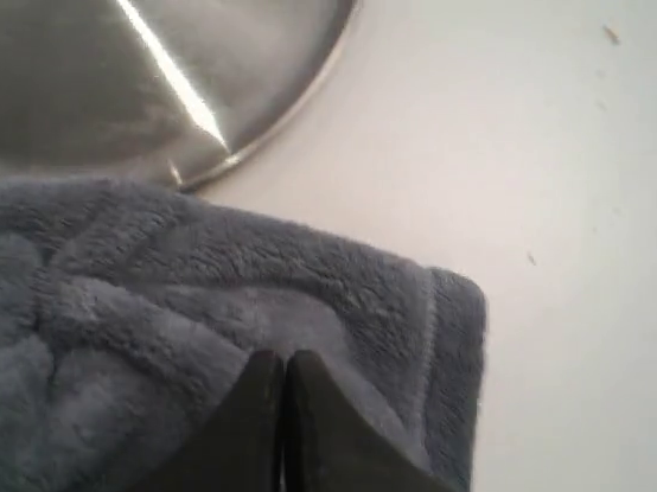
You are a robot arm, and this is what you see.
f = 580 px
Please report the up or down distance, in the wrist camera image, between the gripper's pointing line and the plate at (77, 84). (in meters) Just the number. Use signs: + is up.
+0.057

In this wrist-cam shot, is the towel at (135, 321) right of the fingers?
No.

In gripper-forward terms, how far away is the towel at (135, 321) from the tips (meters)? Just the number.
0.058

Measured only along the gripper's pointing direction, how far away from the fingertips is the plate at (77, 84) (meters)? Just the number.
0.151

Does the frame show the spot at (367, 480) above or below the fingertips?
Below.

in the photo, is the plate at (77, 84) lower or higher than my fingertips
Higher.

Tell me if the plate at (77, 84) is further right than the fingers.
No.

